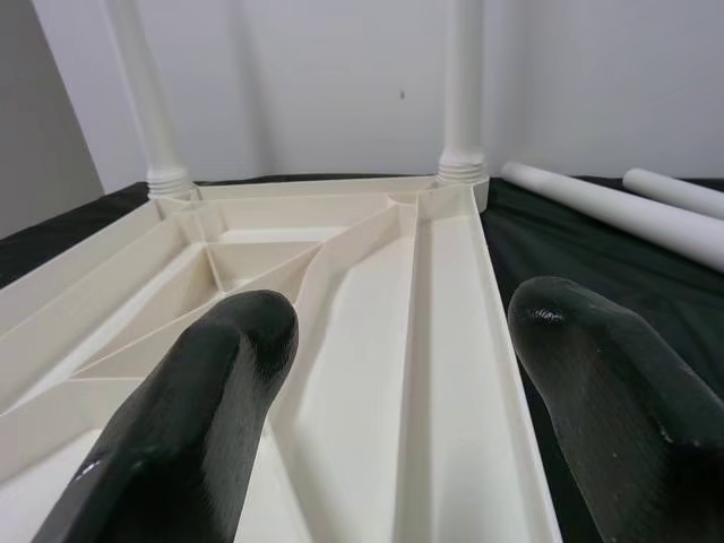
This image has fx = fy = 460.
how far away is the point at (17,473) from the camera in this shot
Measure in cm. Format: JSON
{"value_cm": 21.4}
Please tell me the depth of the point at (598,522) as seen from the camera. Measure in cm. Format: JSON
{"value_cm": 7.2}
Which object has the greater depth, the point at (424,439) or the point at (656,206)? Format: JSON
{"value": "point at (656,206)"}
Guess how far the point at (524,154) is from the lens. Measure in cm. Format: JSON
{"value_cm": 54.1}
